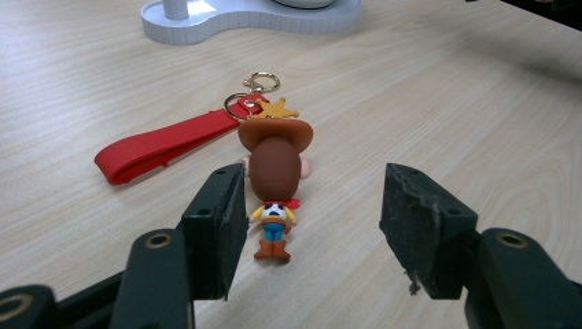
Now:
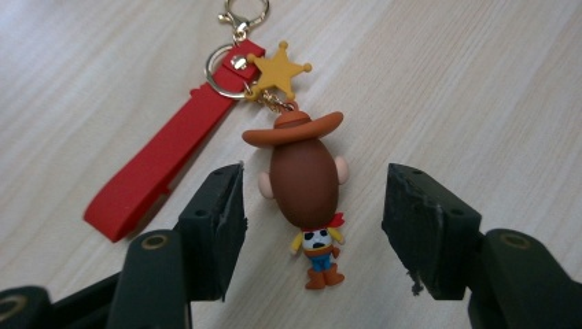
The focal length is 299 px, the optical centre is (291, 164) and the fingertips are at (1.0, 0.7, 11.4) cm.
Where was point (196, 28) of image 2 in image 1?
[227, 84]
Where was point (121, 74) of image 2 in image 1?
[164, 93]
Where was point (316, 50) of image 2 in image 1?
[310, 110]
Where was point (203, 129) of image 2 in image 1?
[209, 131]
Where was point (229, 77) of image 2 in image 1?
[240, 109]
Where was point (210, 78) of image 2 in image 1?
[225, 107]
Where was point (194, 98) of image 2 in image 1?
[209, 114]
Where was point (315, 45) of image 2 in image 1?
[309, 108]
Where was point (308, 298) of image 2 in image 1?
[252, 266]
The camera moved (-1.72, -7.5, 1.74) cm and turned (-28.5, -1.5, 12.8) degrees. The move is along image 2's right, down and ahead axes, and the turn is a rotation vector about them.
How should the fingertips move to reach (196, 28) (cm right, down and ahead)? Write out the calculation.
In image 1: (227, 84)
Lens distortion: small
Corrected for the turn = (227, 84) rotated by (28.5, 1.5, -12.8) degrees = (176, -92)
Shift in y = -92 - 28 = -120 px
Pixels from centre = -92 - 164 = -256 px
Depth = (focal length · move down - pixels from centre · move ahead) / shift = (299 · (-7.5) - (-256) · 1.74) / (-120) = (-2242.5 - (-445.44)) / (-120) = -1797.06 / (-120) = 15.0 cm
Right of the camera = (x - centre x) · depth / focal length = (196 - 291) · 15.0 / 299 = -4.8 cm
Down from the camera = (y - centre y) · depth / focal length = (28 - 164) · 15.0 / 299 = -6.8 cm
Offset = (right, down, depth) - fingertips = (-4.8, -6.8, 15.0) - (1.0, 0.7, 11.4) = (-5.8, -7.5, 3.6) cm
Would the fingertips close on that exact spot? no
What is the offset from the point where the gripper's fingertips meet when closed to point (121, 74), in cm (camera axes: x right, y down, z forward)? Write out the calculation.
In image 1: (164, 93)
Lens distortion: small
Corrected for the turn = (164, 93) rotated by (28.5, 1.5, -12.8) degrees = (106, -57)
Shift in y = -57 - 74 = -131 px
Pixels from centre = -57 - 164 = -221 px
Depth = (focal length · move down - pixels from centre · move ahead) / shift = (299 · (-7.5) - (-221) · 1.74) / (-131) = (-2242.5 - (-384.54)) / (-131) = -1857.96 / (-131) = 14.2 cm
Right of the camera = (x - centre x) · depth / focal length = (121 - 291) · 14.2 / 299 = -8.1 cm
Down from the camera = (y - centre y) · depth / focal length = (74 - 164) · 14.2 / 299 = -4.3 cm
Offset = (right, down, depth) - fingertips = (-8.1, -4.3, 14.2) - (1.0, 0.7, 11.4) = (-9.1, -5.0, 2.8) cm
Would the fingertips close on that exact spot? no
